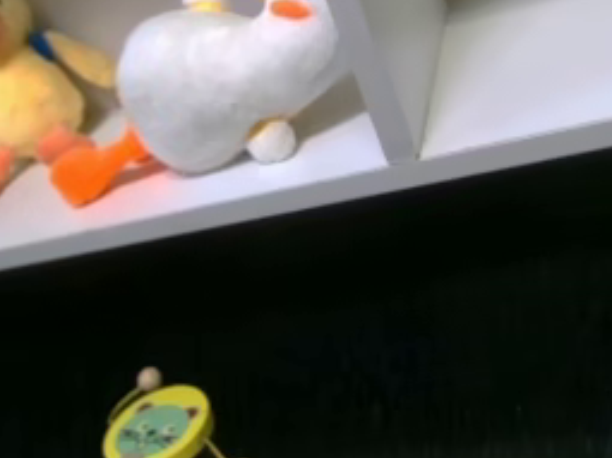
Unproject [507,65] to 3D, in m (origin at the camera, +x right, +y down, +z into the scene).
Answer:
(0.093, -0.075, 0.355)

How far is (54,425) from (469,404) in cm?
21.9

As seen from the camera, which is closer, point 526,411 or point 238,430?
point 526,411

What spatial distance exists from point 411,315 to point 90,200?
17.0cm

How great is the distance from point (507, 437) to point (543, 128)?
0.119 metres

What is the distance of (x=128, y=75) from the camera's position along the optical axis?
0.360 metres

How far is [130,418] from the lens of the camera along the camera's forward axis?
1.251 feet

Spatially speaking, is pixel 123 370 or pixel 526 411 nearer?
pixel 526 411

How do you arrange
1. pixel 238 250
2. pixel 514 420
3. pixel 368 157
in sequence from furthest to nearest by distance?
pixel 238 250 > pixel 368 157 > pixel 514 420

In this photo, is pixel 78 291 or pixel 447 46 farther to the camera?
pixel 78 291

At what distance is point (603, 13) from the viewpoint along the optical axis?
36.6 centimetres

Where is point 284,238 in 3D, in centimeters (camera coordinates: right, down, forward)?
(-1.3, 0.5, 48.5)

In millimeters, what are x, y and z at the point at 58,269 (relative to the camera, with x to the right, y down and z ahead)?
(-173, 28, 562)

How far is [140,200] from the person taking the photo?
0.379 metres

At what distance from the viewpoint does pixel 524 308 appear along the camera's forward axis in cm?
35.5

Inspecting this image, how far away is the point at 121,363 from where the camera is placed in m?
0.440

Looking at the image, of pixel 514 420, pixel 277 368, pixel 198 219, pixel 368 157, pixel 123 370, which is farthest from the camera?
pixel 123 370

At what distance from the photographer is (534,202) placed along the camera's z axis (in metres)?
0.417

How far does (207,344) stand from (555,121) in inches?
8.59

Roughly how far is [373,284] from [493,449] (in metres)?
0.128

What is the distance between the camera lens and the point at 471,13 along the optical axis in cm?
43.0

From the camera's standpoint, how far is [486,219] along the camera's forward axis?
1.382ft

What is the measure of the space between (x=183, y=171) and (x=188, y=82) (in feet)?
0.161
